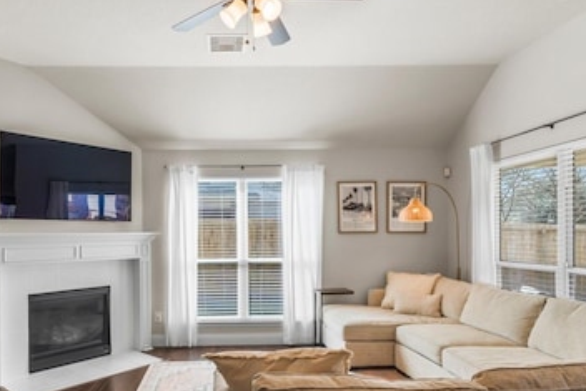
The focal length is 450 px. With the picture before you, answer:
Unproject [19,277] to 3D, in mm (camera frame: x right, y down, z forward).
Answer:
(-2537, 750, 3784)

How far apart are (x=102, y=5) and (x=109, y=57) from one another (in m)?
0.95

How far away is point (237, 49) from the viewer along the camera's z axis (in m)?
3.60

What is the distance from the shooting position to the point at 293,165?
5484 millimetres

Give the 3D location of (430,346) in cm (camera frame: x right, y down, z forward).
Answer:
(109, 125, 383)

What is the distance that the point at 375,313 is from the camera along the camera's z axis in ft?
15.9

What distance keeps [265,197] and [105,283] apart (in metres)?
2.14

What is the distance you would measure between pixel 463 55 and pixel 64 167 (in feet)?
13.0

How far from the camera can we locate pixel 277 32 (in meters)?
2.85

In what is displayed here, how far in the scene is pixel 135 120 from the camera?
4.75m

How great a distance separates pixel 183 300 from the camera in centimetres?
508

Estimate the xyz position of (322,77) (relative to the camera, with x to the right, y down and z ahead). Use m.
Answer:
(0.25, -1.16, 4.71)

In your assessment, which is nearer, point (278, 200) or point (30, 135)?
point (30, 135)

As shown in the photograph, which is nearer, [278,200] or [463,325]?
[463,325]

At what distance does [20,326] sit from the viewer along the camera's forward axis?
3.72 metres

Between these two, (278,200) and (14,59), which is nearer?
(14,59)

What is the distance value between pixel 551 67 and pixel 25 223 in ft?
15.8

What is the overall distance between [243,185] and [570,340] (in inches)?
136

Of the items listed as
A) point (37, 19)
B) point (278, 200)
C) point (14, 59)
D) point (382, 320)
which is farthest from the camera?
point (278, 200)

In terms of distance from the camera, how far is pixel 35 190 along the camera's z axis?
13.1 ft

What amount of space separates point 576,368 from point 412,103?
12.6 ft

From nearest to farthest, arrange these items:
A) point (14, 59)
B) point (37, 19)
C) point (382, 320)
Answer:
point (37, 19)
point (14, 59)
point (382, 320)

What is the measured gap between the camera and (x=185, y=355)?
15.4 feet
